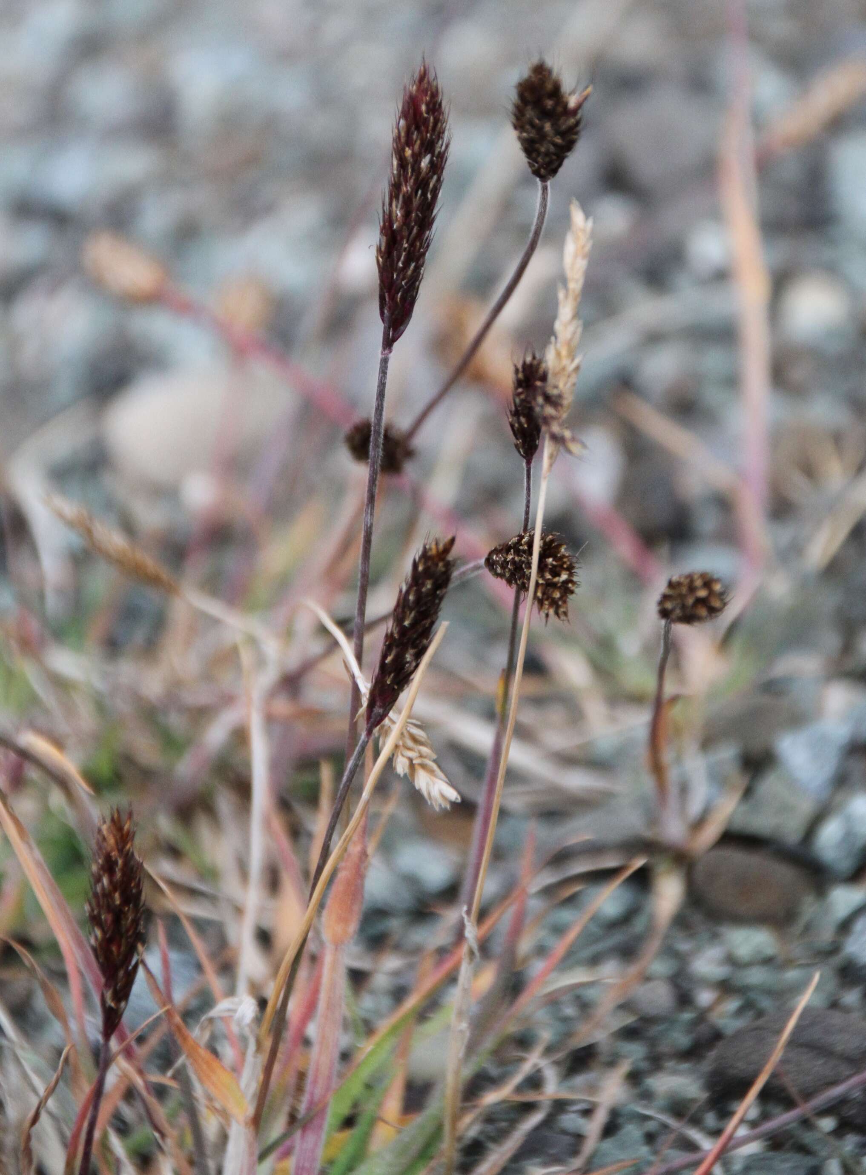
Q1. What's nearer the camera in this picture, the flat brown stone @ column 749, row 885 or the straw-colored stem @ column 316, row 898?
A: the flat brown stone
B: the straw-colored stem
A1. B

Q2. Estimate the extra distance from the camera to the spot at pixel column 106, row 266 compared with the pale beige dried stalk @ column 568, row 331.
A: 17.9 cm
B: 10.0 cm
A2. B

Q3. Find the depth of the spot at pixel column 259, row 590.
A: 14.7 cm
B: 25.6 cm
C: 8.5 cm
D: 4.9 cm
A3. B

